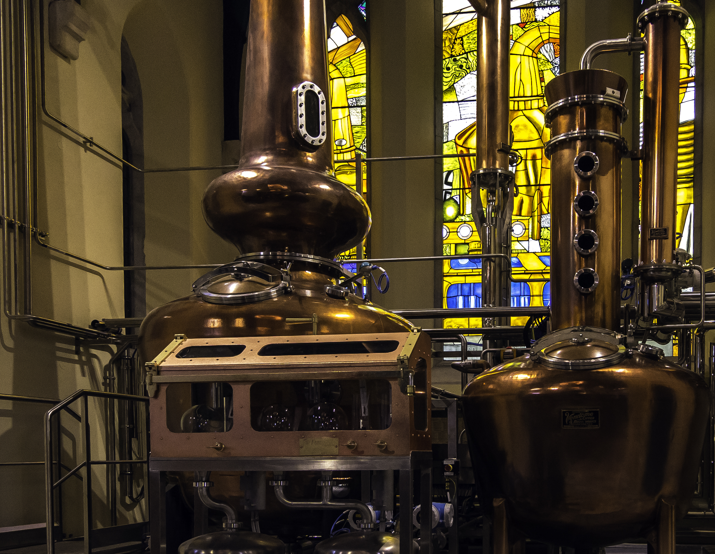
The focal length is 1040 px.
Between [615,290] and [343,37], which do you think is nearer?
[615,290]

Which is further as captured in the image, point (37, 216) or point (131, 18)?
point (131, 18)

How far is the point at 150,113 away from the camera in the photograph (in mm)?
9614

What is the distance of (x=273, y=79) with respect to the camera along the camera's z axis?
486 cm

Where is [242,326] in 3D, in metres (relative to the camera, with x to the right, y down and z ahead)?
(-0.48, 0.21, 4.40)

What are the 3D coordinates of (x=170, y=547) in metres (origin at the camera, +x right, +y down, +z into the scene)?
(-0.98, 1.41, 5.54)

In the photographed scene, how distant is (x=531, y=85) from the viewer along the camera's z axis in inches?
411

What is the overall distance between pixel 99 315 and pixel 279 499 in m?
4.44

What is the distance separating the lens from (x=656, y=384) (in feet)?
15.8

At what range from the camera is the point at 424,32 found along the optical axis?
1048 centimetres

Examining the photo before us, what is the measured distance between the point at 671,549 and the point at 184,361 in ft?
8.54

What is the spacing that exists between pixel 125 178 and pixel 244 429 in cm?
641

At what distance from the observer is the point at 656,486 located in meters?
4.88

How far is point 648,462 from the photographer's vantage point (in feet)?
15.9

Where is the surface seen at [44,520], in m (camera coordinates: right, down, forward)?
(-2.07, 1.60, 6.98)

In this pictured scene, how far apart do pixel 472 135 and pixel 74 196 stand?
175 inches

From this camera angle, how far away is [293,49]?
490 cm

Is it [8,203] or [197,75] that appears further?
[197,75]

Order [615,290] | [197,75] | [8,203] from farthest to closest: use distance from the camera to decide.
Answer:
[197,75] > [8,203] > [615,290]

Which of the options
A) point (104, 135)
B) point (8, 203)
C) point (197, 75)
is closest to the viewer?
point (8, 203)

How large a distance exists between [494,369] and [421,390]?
5.51ft

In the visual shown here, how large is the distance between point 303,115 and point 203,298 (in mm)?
985

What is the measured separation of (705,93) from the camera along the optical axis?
9.84 meters
